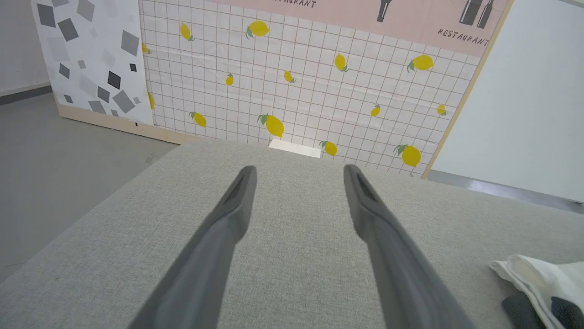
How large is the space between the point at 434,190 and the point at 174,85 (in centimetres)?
101.6

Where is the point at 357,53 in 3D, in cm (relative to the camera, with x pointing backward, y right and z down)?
(-80.2, 23.7, -37.0)

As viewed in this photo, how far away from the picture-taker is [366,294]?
0.726 feet

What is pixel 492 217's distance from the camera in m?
0.37

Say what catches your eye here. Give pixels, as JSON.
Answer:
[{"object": "garment", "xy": [534, 274]}]

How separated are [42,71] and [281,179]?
1.85 metres

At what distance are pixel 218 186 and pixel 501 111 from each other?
4.108ft

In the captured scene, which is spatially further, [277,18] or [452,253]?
[277,18]

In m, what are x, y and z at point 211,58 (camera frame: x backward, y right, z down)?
(-0.883, -0.318, -0.388)

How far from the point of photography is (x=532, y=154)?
1.04m

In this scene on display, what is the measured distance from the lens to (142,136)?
44.63 inches

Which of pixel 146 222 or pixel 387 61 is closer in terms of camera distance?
pixel 146 222

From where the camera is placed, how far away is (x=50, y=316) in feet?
0.54

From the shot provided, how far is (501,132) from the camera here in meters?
1.01

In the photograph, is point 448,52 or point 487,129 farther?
point 487,129

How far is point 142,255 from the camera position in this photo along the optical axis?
22.4cm

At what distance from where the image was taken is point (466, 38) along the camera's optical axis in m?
0.73

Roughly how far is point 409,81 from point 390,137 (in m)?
0.23
